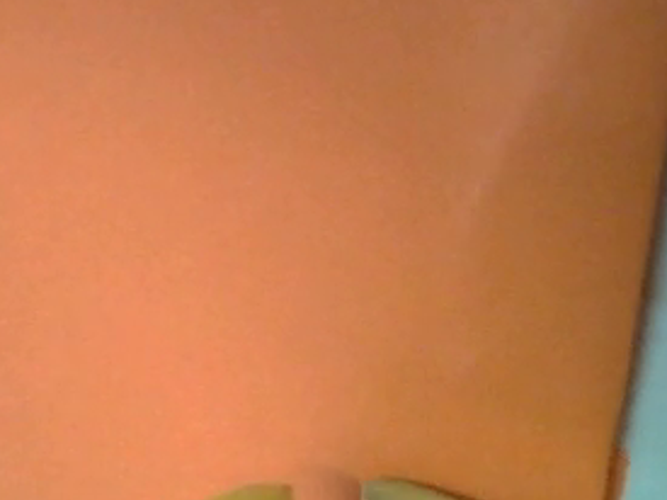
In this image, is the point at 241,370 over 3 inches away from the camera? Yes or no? yes
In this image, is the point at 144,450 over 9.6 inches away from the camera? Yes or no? no
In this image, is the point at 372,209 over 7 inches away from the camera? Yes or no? no
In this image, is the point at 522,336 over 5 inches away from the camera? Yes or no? no
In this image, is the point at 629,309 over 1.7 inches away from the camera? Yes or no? yes
